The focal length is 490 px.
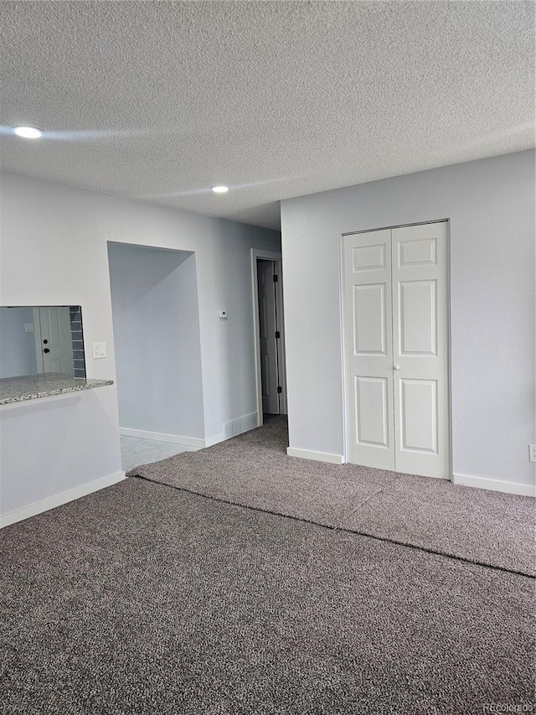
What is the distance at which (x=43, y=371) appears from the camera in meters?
3.57

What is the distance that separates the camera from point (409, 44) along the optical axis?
1883mm

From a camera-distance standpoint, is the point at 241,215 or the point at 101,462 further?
the point at 241,215

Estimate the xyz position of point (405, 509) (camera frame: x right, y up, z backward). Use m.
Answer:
(0.93, -1.02, -3.27)

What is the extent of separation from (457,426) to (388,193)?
1.87 m

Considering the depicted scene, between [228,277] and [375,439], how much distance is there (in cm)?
234

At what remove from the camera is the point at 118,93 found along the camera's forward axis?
2184 mm

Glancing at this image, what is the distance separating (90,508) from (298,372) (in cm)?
206

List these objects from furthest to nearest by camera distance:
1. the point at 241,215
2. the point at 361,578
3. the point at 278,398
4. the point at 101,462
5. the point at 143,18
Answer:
the point at 278,398, the point at 241,215, the point at 101,462, the point at 361,578, the point at 143,18

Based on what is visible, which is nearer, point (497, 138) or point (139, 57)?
point (139, 57)

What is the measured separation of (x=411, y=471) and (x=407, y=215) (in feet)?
6.66

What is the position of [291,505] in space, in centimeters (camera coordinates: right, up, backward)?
(16, -103, -339)

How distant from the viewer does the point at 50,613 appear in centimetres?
227

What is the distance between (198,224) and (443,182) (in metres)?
2.35

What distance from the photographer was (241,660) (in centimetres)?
191

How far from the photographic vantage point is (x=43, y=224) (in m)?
3.50

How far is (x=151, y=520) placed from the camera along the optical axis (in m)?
3.23

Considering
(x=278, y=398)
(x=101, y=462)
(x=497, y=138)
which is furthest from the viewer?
(x=278, y=398)

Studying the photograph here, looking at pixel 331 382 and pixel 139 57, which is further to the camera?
pixel 331 382

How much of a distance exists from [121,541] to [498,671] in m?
2.10

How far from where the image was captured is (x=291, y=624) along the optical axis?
83.7 inches

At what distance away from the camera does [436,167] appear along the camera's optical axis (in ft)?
11.6

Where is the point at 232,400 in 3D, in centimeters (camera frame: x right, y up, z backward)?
(-39, -47, -538)
